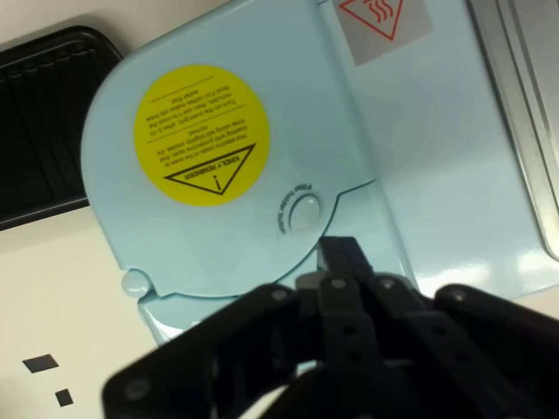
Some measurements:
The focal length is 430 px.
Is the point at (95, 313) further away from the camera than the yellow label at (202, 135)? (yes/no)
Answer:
Yes.
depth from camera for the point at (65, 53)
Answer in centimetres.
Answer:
It's roughly 39 cm from the lens.
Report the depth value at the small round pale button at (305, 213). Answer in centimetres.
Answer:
Close to 20 cm.
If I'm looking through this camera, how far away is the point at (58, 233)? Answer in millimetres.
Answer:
It's 434 mm away.
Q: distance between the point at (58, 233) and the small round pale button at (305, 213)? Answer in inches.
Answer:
About 13 in.
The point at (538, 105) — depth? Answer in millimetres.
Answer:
I'd say 192 mm.
